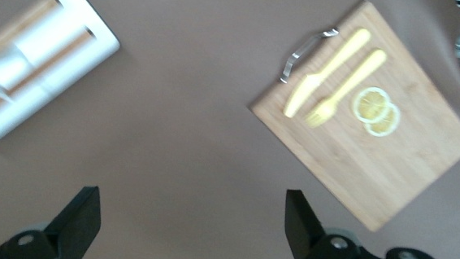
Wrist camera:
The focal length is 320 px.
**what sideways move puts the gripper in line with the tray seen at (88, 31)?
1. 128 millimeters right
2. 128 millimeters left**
2

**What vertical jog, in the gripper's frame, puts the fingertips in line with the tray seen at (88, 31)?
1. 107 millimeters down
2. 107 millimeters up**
2

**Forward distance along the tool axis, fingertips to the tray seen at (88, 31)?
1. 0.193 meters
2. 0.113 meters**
1

